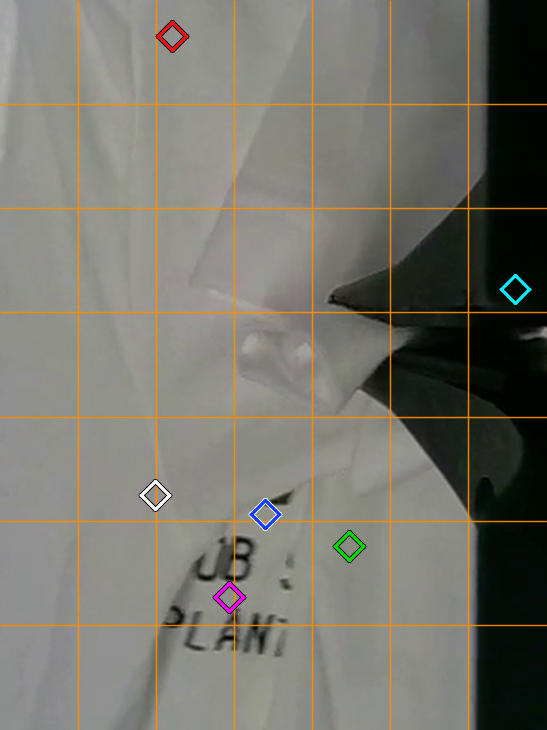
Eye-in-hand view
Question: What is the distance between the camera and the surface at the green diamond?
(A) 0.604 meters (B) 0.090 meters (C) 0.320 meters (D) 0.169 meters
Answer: (C) 0.320 meters

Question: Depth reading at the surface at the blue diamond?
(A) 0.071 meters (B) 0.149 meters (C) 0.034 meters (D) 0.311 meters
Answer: (D) 0.311 meters

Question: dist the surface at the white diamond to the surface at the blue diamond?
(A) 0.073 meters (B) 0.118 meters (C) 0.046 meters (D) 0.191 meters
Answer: (C) 0.046 meters

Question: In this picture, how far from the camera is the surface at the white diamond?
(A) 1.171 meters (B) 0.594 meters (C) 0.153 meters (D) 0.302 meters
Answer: (D) 0.302 meters

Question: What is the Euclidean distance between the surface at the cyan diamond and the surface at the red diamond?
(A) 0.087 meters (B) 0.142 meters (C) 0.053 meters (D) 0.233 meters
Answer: (D) 0.233 meters

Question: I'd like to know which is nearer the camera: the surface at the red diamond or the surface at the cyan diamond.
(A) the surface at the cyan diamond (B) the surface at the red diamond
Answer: (A) the surface at the cyan diamond

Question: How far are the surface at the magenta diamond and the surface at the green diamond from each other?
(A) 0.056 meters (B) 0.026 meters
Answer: (A) 0.056 meters

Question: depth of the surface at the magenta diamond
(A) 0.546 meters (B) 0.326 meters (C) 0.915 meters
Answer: (B) 0.326 meters

